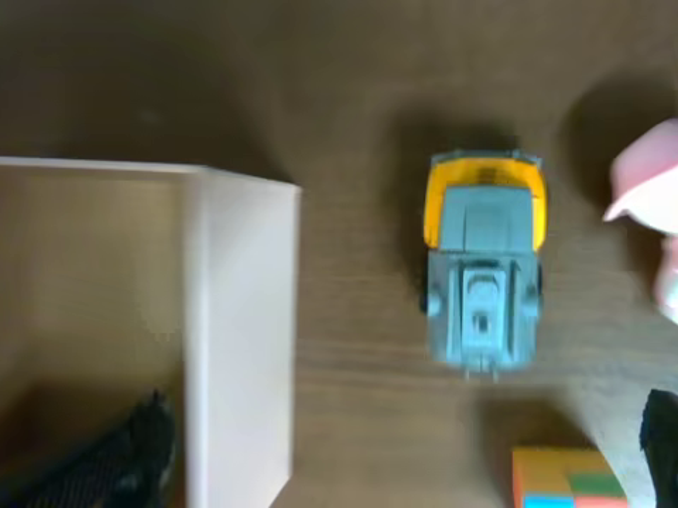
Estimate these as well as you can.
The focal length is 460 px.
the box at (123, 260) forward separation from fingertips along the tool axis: 19 cm
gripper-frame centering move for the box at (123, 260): 18 cm left and 5 cm down
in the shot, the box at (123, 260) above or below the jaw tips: above
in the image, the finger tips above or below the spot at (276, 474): above
